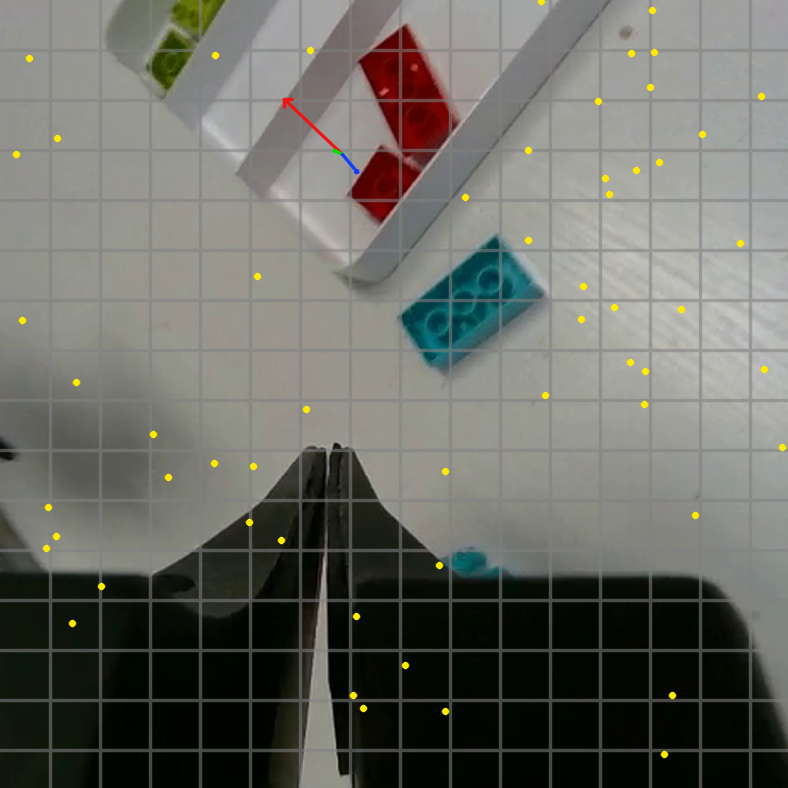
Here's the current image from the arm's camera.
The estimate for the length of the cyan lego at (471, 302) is 6.4 cm.
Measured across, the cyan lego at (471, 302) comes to 3.6 cm.
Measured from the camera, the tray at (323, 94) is 38.1 cm away.
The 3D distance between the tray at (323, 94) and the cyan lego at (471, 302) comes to 15.7 cm.
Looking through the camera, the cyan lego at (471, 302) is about 32.9 cm away.
